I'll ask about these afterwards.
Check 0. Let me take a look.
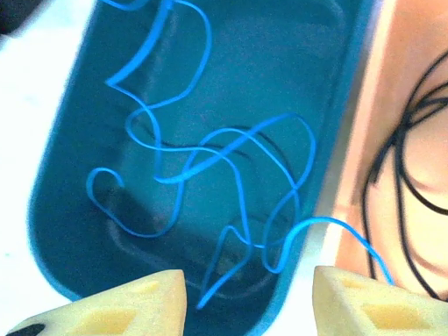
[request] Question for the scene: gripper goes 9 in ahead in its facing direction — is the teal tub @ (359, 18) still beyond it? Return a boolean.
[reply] False
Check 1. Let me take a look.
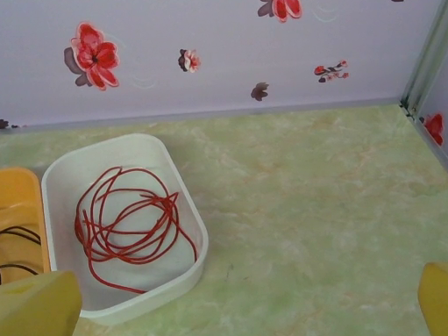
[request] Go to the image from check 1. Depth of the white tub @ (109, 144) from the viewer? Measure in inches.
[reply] ~19.3 in.
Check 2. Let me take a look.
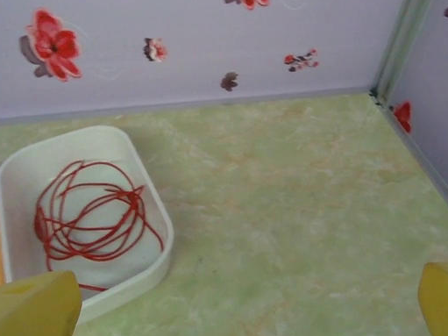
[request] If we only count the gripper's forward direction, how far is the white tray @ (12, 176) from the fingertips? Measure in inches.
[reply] ~12.1 in.
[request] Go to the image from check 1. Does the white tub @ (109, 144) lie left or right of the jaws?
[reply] Left.
